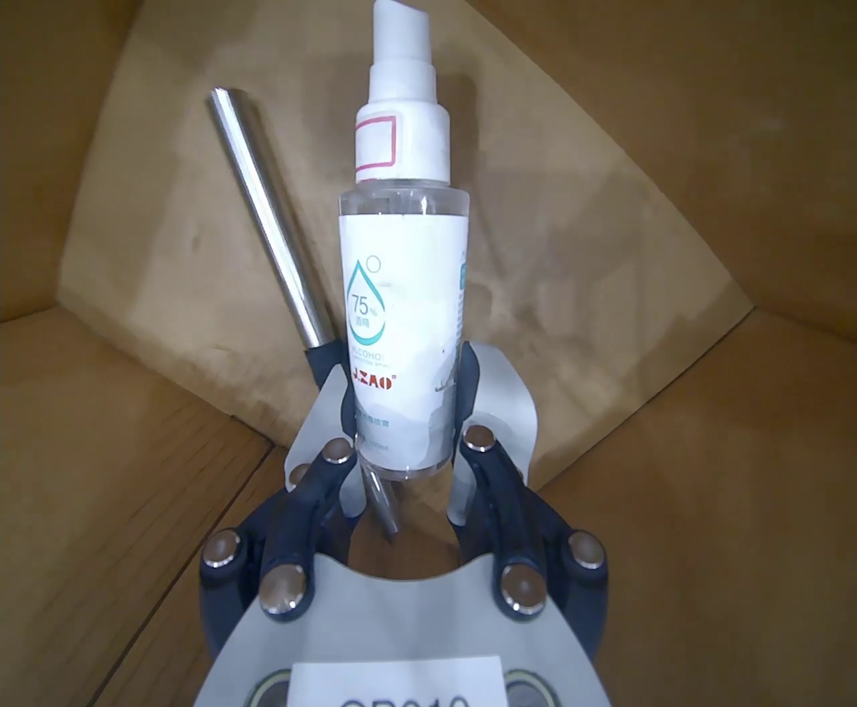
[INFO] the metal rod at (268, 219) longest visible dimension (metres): 0.110
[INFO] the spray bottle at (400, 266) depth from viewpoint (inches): 3.3
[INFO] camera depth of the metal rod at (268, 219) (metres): 0.133
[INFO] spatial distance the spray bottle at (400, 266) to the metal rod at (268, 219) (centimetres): 8.3
